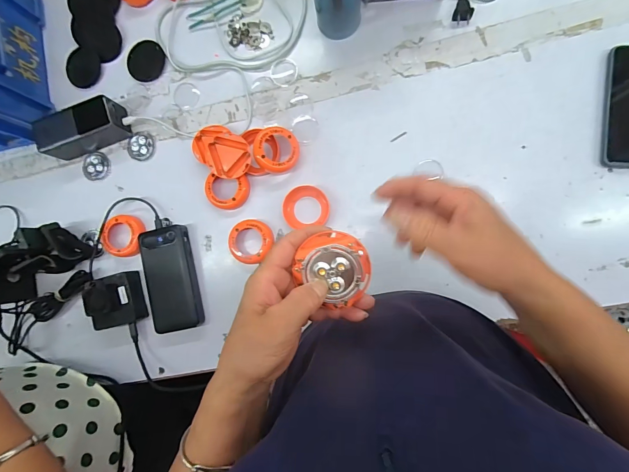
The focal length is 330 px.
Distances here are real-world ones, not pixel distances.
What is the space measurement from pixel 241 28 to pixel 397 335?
0.514m

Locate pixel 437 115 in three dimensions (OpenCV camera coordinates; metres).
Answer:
(0.176, -0.173, 0.469)

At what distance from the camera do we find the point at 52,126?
504mm

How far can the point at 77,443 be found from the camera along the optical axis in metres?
0.415

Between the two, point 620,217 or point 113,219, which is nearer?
point 620,217

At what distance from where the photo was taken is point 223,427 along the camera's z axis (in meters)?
0.253

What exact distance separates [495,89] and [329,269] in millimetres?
390

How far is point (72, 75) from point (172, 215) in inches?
12.08

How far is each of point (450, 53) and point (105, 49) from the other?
21.89 inches

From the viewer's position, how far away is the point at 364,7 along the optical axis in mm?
491

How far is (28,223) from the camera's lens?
1.841ft

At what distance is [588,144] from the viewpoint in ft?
1.446

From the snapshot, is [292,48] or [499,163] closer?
[499,163]

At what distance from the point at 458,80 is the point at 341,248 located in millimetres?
364

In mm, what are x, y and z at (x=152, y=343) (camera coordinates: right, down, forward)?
(-258, 171, 519)

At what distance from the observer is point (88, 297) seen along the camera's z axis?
49.1cm

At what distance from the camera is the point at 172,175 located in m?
0.528

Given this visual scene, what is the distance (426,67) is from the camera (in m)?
0.475

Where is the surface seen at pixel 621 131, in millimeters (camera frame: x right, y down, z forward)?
(408, -139, 433)

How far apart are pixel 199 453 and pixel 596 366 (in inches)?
12.03
